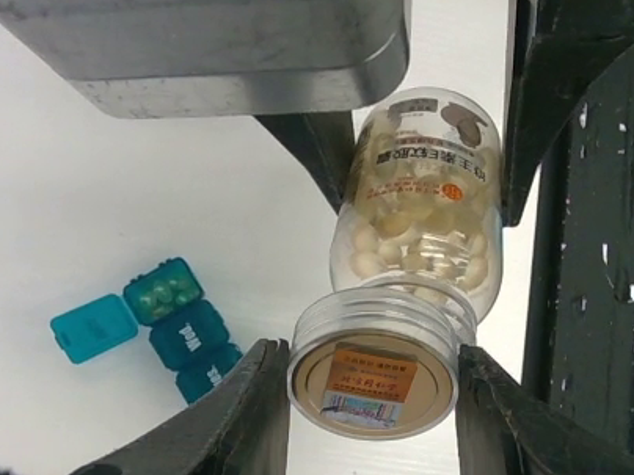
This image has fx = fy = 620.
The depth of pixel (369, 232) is 0.16 meters.
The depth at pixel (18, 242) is 0.38 meters.
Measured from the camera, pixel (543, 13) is 0.11 meters away.
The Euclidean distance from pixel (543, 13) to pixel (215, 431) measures 0.09 meters.
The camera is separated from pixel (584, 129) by 0.40 meters.
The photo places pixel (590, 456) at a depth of 0.07 meters.
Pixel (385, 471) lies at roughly 0.37 meters from the camera.
